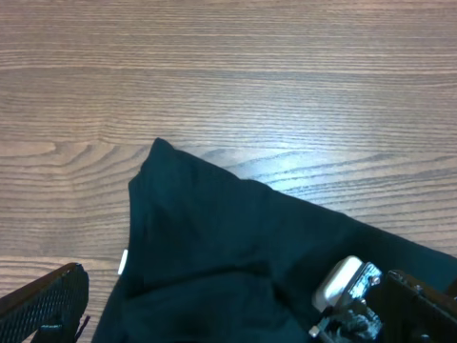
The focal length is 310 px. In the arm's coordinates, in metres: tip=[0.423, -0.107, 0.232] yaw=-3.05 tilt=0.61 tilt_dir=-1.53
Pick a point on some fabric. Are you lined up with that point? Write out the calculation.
Fabric: at (238, 247)
Where the gripper would land if lowered vertically: (226, 239)
Offset right in the image ≈ 0.012 m
Offset up in the image ≈ -0.008 m
Image right, in the arm's axes = (cos(yaw), sin(yaw)) = (cos(-3.05), sin(-3.05)) = (-0.996, -0.091)
Image up, in the arm's axes = (-sin(yaw), cos(yaw)) = (0.091, -0.996)
Move = offset right × image right + offset up × image up = 0.012 × (-0.996, -0.091) + (-0.008) × (0.091, -0.996) = (-0.013, 0.007) m
Target = tip + move = (0.423, -0.107) + (-0.013, 0.007) = (0.410, -0.100) m
Distance to move = √((-0.013)² + 0.007²) = 0.015 m
Lined up (within 0.02 m)? 0.015 < 0.02, so yes
